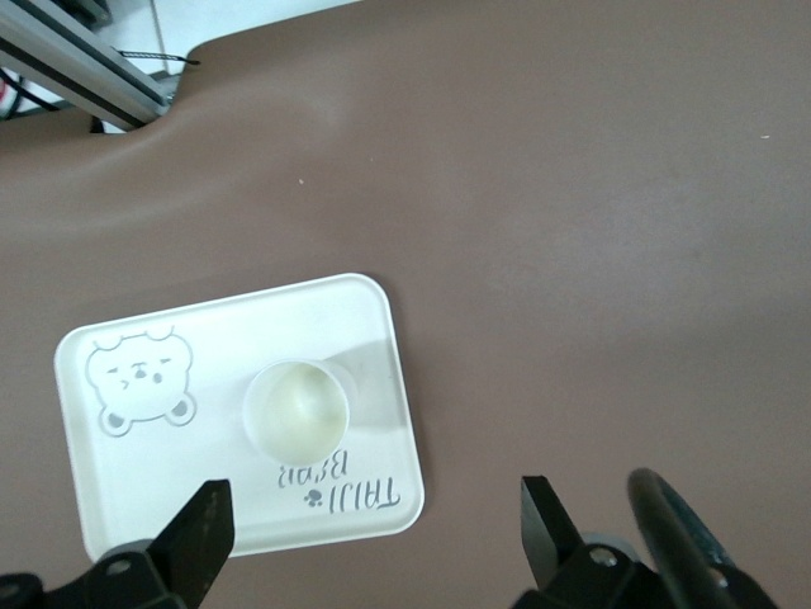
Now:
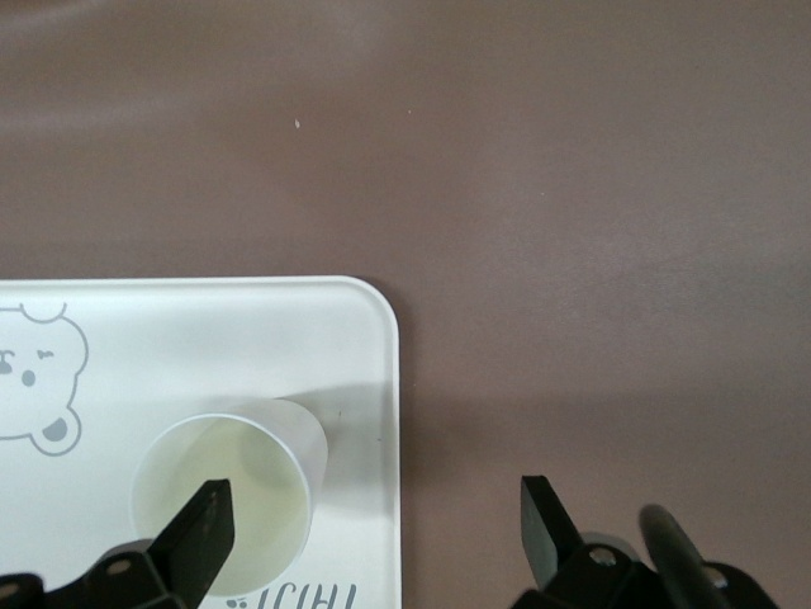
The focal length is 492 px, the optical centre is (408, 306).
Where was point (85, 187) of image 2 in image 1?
[172, 247]
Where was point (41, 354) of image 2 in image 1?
[162, 361]
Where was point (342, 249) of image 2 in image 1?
[344, 257]
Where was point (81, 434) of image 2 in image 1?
[196, 408]
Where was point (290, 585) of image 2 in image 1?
[348, 485]
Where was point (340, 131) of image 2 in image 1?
[329, 181]
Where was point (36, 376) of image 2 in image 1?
[162, 375]
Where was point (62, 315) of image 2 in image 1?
[172, 333]
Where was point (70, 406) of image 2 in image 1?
[186, 391]
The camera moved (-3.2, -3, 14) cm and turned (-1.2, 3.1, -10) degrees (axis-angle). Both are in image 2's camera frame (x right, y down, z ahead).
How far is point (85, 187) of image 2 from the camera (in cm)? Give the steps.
Same point in image 1: (172, 247)
Lens distortion: small
With the camera's turn undone = (172, 247) rotated by (1.2, -3.1, 10) degrees = (153, 191)
Shift in x = 153 - 85 = 68 px
Pixels from centre = 153 - 408 = -255 px
Depth = (focal length × move right - pixels from centre × move ahead) / shift = (492 × (-3.2) - (-255) × 14) / 68 = (-1574.4 - (-3570)) / 68 = 1995.6 / 68 = 29.3 cm
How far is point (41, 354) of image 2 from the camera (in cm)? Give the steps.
Same point in image 1: (162, 361)
Lens distortion: small
With the camera's turn undone = (162, 361) rotated by (1.2, -3.1, 10) degrees = (123, 305)
Shift in x = 123 - 41 = 82 px
Pixels from centre = 123 - 408 = -285 px
Depth = (focal length × move right - pixels from centre × move ahead) / shift = (492 × (-3.2) - (-285) × 14) / 82 = (-1574.4 - (-3990)) / 82 = 2415.6 / 82 = 29.5 cm
